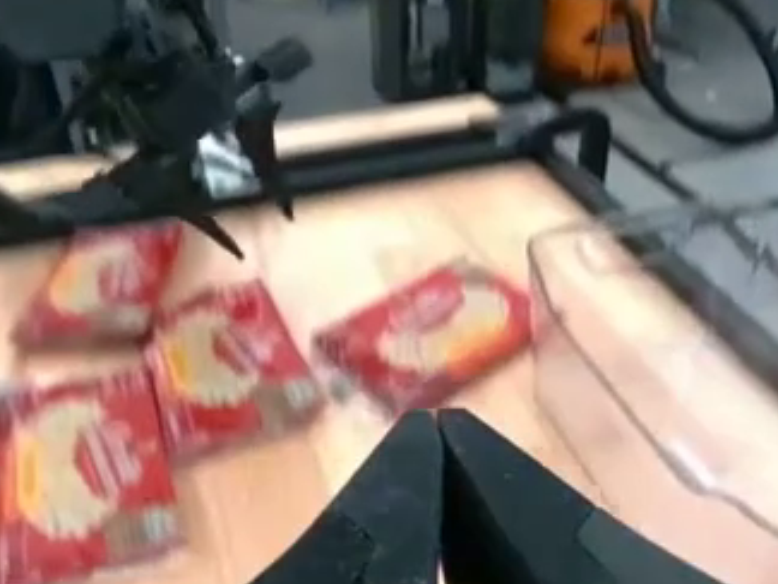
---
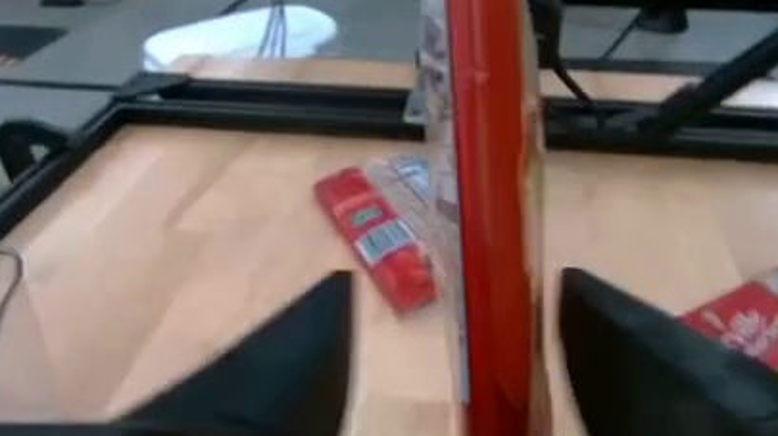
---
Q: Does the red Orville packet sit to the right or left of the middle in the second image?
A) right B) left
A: A) right
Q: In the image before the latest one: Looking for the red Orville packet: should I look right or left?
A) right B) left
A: B) left
